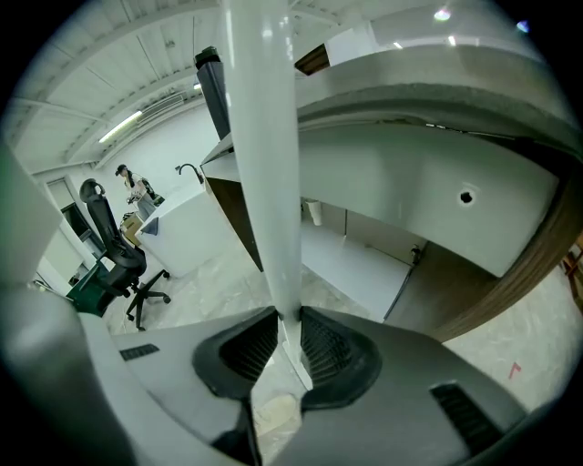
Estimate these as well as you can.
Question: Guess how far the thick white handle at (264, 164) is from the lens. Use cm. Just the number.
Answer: 4.5

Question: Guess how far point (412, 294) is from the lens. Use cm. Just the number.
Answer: 39.3

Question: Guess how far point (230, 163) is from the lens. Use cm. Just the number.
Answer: 20.6

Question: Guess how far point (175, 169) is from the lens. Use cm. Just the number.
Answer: 280.3

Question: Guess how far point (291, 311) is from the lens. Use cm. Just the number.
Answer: 9.4

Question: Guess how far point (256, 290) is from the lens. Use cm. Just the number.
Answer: 85.3

